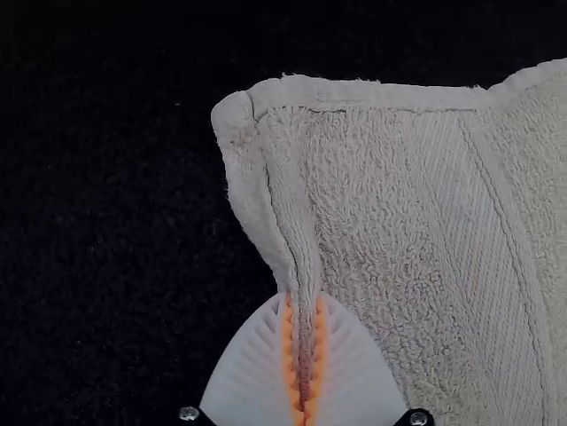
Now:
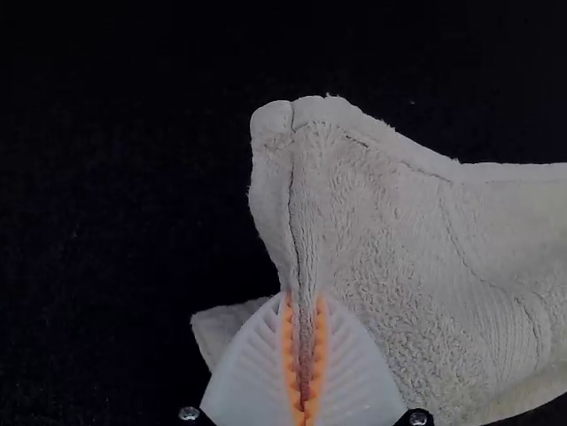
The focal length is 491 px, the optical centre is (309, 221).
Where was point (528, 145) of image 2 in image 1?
out of view
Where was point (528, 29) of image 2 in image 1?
out of view
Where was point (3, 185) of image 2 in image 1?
out of view
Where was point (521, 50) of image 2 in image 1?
out of view
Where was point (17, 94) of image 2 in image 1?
out of view
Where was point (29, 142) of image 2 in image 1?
out of view
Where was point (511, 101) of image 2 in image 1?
out of view
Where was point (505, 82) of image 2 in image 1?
out of view
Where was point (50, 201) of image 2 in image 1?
out of view
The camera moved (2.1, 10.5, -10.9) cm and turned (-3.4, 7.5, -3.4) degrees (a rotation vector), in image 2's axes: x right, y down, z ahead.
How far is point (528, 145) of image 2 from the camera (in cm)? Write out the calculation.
In image 1: out of view, so can't triangulate
Depth ~ 25.4 cm
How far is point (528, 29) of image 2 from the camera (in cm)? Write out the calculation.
In image 1: out of view, so can't triangulate
Depth ~ 29.9 cm
